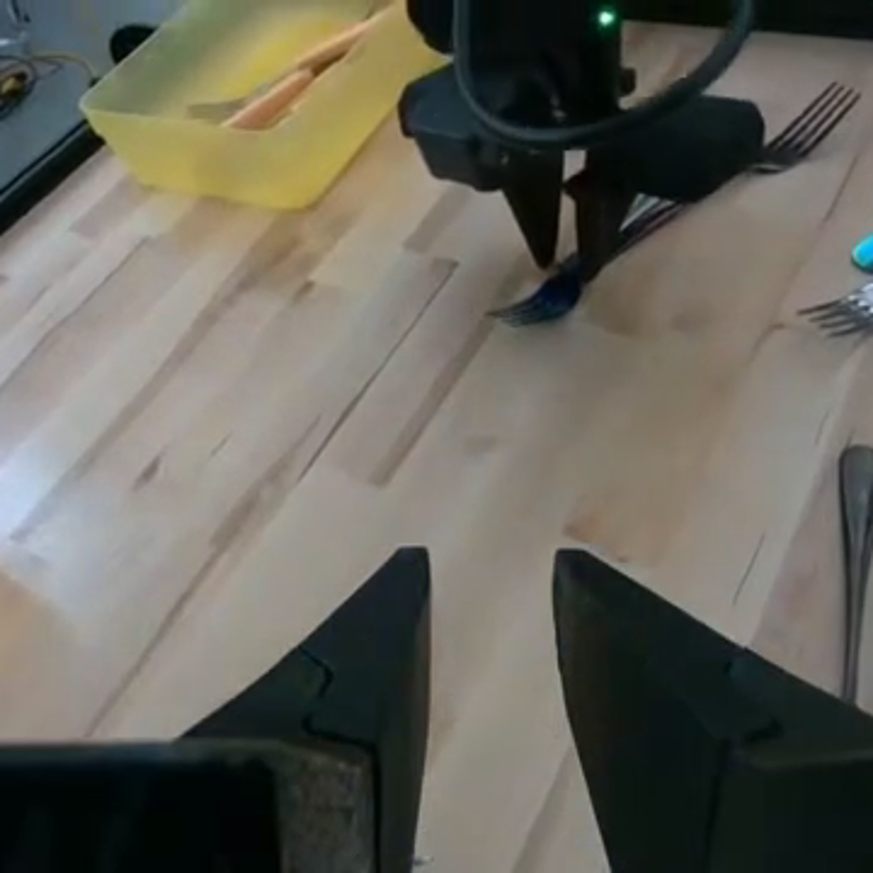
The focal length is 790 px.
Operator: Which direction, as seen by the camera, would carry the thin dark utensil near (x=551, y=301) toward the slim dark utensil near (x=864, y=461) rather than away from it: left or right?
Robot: right
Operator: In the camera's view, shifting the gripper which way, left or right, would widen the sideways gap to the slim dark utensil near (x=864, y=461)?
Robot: left
